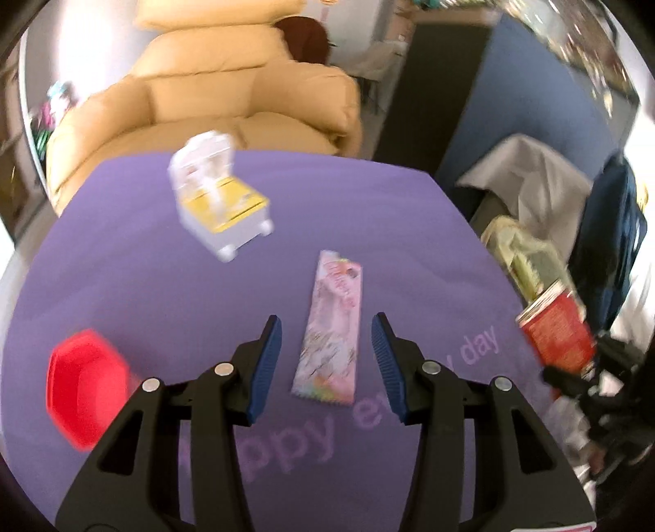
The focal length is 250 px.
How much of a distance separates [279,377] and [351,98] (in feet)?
1.609

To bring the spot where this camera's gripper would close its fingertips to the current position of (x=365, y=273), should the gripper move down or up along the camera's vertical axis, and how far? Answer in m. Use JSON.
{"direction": "up", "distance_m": 0.024}

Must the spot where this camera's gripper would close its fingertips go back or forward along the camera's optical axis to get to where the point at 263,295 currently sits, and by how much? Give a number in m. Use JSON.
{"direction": "forward", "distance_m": 0.046}

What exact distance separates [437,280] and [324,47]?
6.619 feet

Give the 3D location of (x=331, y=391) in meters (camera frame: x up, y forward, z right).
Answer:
(-0.079, 0.138, 0.004)

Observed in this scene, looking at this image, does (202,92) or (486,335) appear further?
(202,92)

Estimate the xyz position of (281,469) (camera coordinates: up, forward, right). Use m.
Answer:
(-0.117, 0.103, -0.024)

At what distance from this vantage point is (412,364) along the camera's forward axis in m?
0.080

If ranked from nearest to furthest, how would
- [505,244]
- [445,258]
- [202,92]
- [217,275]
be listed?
[217,275] < [445,258] < [505,244] < [202,92]

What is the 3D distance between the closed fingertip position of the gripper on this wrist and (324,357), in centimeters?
3.1

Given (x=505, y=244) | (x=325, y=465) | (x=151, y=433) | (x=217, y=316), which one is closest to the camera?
(x=151, y=433)

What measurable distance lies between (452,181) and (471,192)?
7.6 cm

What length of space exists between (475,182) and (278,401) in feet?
1.993

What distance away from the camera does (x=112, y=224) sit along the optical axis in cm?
17.8

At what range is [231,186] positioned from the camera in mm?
202

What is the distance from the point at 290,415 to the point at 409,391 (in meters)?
0.090

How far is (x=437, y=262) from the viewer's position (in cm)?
24.4

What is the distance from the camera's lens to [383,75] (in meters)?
2.060

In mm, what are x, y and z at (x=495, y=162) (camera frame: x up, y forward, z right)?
(234, 464, 406)

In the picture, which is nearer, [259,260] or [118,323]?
[118,323]

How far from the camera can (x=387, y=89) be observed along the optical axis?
218.5cm

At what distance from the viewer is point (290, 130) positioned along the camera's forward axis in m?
0.442

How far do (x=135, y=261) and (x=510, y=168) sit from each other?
27.26 inches

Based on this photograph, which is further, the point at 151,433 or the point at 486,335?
the point at 486,335

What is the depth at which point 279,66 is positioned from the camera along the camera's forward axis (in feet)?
1.689

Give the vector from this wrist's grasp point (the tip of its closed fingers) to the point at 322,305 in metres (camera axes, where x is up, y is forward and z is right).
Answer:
(0.004, 0.046, -0.001)

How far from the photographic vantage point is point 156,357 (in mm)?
126
